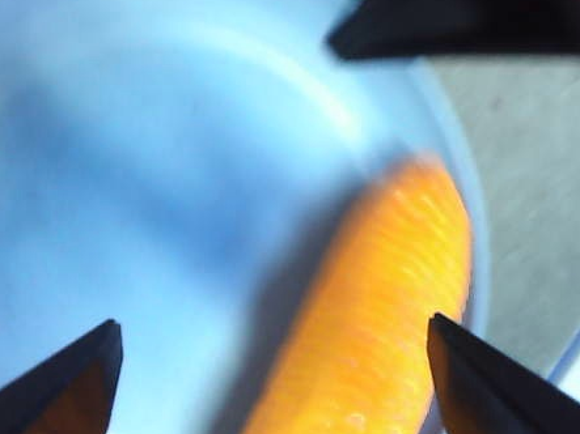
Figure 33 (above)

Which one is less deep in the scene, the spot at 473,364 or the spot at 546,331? the spot at 473,364
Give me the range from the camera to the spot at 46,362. 10.2 centimetres
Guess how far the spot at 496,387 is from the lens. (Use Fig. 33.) 9.2 centimetres
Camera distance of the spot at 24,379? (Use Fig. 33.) 9.6 centimetres
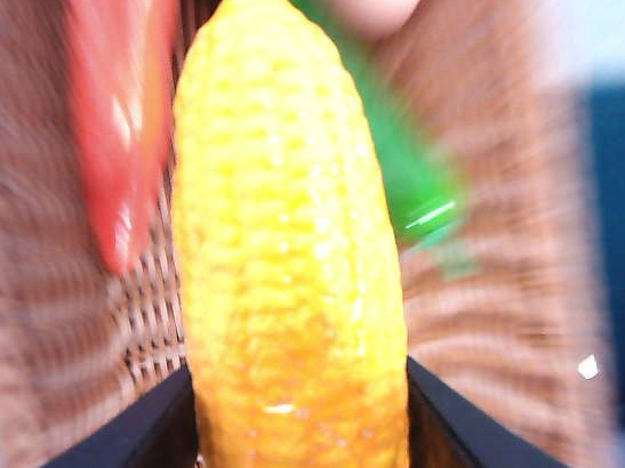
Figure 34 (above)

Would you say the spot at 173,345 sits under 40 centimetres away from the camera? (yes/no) yes
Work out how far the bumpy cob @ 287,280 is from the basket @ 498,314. 14.9 centimetres
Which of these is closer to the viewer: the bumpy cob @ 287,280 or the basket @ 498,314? the bumpy cob
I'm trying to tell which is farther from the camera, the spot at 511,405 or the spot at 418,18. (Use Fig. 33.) the spot at 418,18
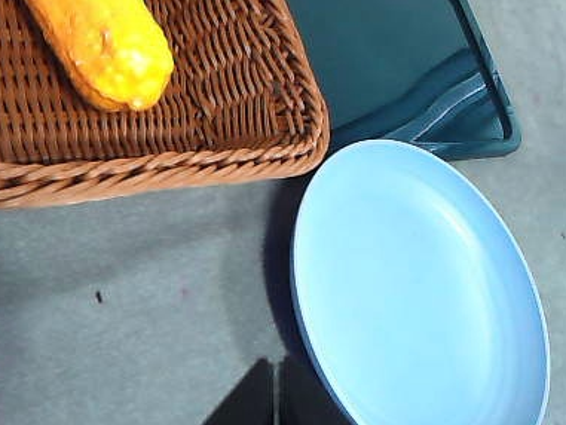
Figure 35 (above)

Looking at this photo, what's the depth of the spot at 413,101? 49.5 centimetres
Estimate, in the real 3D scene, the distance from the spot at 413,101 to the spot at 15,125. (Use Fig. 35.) 29.3 centimetres
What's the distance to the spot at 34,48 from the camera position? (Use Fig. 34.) 18.0 centimetres
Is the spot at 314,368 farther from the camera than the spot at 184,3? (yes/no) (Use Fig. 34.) no
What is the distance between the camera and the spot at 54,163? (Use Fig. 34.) 18.2 centimetres
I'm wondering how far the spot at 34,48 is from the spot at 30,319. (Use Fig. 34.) 9.3 centimetres
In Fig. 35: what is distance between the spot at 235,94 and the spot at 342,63 13.1 centimetres
